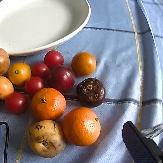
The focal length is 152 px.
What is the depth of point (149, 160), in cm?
6.7
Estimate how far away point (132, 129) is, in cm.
9.5
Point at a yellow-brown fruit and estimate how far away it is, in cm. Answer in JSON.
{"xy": [47, 141], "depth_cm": 15.8}
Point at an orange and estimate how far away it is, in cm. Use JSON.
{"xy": [81, 125], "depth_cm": 15.5}
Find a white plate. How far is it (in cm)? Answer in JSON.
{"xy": [32, 21], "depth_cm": 32.5}
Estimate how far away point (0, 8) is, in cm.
34.6
